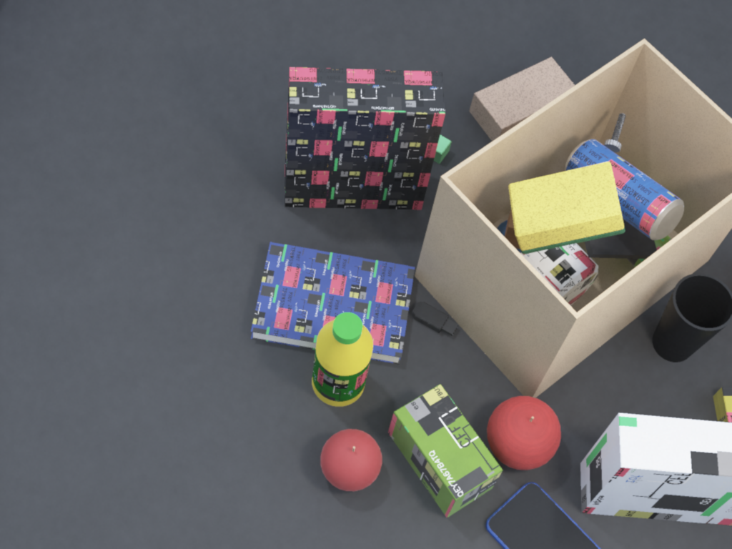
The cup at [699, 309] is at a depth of 1.4 m.
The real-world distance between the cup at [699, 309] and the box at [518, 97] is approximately 0.3 m.
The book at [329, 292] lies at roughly 1.4 m from the camera.
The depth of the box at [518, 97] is 1.5 m.
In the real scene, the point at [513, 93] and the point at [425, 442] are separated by 0.5 m, point to point.
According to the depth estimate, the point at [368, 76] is 1.3 m from the camera.
